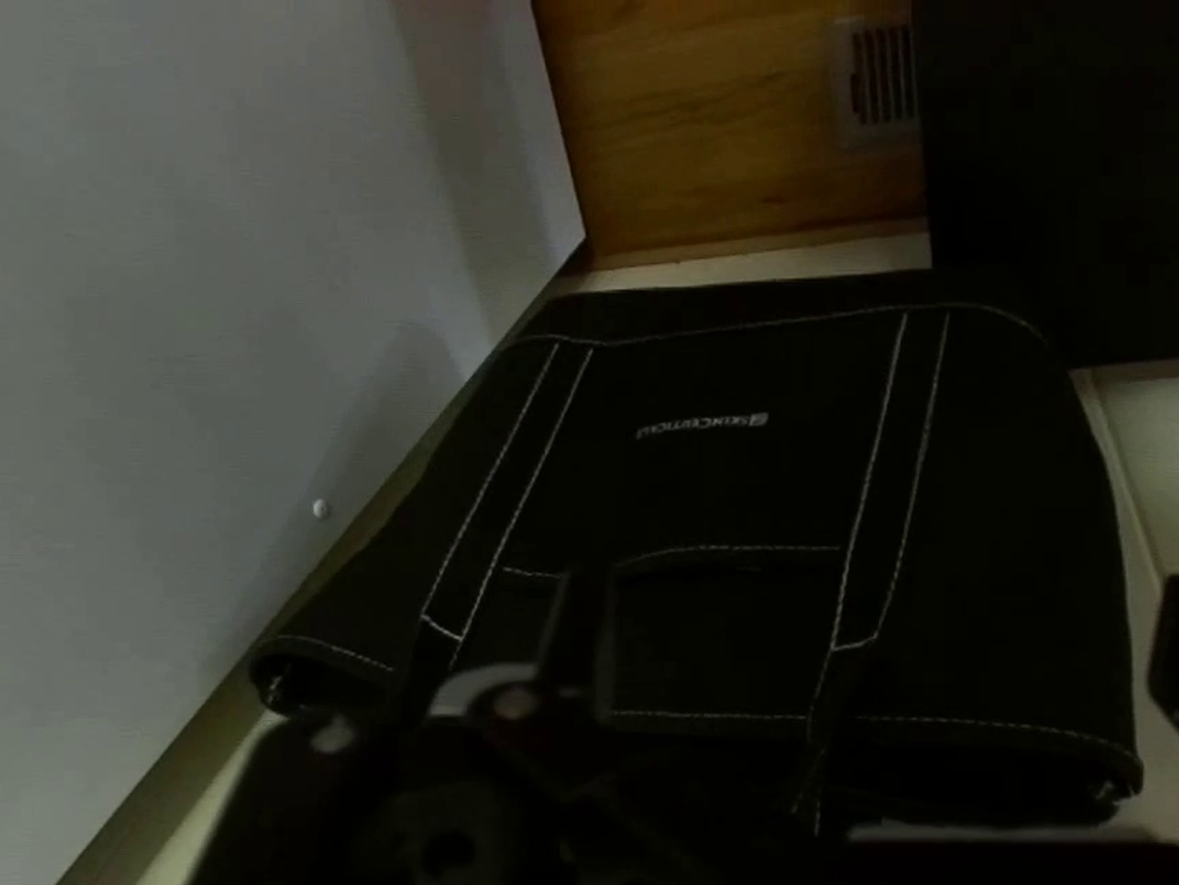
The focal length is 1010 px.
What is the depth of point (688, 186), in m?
1.214
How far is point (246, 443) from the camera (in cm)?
60.9
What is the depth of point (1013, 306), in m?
0.612
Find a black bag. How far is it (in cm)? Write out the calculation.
Pixel: (806, 445)
Opposite edges: (366, 547), (1119, 547)
Apparent span = 1119 − 366 = 753 px
Real span ≈ 40.5 cm
Distance = focal length × real span ÷ apparent span = 1010 × 40.5 ÷ 753 = 54.3 cm
